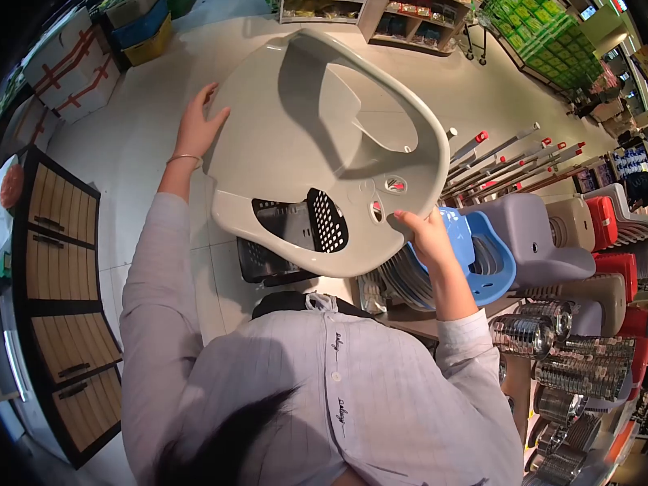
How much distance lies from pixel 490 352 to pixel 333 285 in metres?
1.077

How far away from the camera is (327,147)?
0.457 metres

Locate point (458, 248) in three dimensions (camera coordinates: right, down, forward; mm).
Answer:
(509, 20, 853)

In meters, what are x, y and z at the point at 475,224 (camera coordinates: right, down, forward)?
(0.565, -0.073, 0.817)

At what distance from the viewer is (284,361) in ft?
0.767

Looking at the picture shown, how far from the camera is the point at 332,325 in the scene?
295 mm

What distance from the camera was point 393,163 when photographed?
384mm

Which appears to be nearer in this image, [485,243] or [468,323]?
[468,323]

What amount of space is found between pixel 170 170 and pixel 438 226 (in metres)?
0.394

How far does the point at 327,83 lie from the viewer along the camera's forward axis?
1.240 feet

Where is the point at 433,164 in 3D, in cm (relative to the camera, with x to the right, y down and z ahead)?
(15.1, -11.2, 31.6)

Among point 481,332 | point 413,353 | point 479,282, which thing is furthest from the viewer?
point 479,282

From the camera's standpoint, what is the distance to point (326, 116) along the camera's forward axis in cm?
41.4

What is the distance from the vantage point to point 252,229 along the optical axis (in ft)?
1.381

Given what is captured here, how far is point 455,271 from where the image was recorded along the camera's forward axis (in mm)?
328

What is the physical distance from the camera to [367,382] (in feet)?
0.734

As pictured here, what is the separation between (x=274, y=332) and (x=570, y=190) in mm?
3639

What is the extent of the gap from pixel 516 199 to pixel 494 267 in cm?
30.0

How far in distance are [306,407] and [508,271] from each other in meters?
0.772

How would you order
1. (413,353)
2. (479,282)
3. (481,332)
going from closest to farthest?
(413,353), (481,332), (479,282)

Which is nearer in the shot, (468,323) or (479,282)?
(468,323)

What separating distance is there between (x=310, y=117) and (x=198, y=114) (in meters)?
0.198

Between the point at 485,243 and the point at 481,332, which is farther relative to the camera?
the point at 485,243
